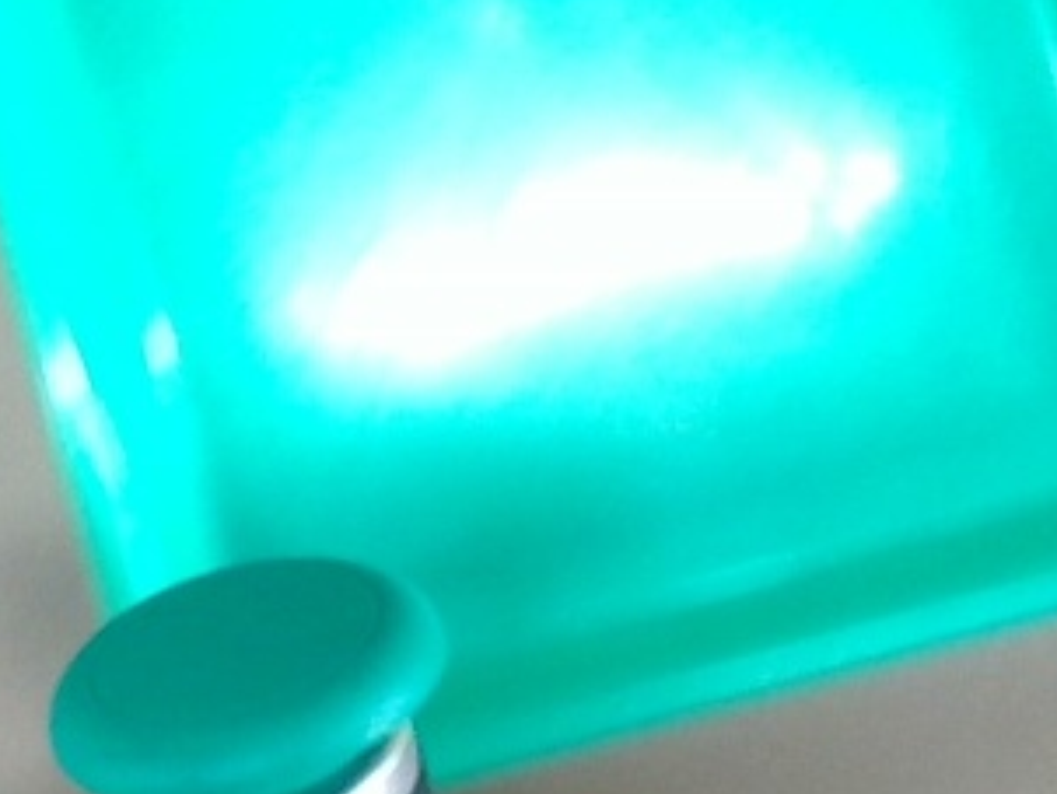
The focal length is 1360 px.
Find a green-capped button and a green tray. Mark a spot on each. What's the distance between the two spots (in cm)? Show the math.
Green-capped button: at (225, 697), depth ≈ 12.6 cm
Green tray: at (600, 96), depth ≈ 30.2 cm
Difference across the image ≈ 11.2 cm
Depth difference = 30.2 - 12.6 = 17.6 cm
Straight-line distance = sqrt(difference across the image^2 + depth difference^2) = sqrt(11.2^2 + 17.6^2) = 20.9 cm
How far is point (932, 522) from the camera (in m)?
0.30
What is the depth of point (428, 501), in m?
0.30
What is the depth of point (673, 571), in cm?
30.3
